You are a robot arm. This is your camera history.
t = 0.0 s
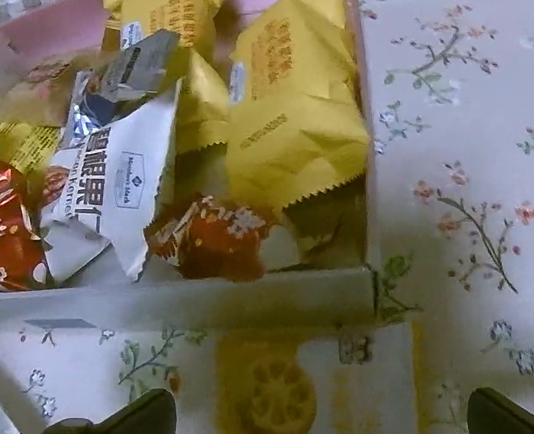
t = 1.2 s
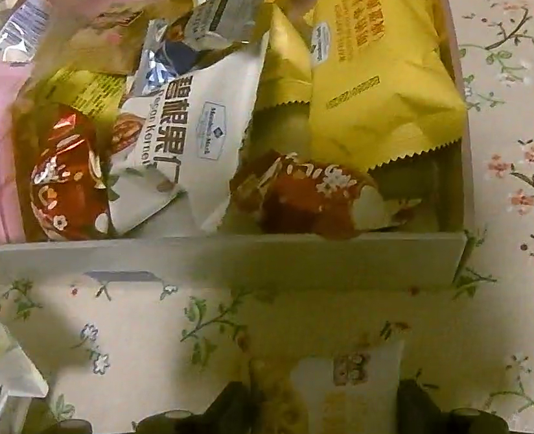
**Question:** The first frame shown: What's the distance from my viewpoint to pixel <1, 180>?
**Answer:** about 0.181 meters

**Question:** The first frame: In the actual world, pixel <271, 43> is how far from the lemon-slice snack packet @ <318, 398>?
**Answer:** about 0.135 meters

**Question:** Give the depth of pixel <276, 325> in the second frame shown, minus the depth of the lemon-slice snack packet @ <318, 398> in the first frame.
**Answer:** 0.026 meters

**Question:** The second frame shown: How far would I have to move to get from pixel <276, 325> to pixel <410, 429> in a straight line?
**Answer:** about 0.081 meters

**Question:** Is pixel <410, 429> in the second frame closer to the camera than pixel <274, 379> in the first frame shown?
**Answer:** yep

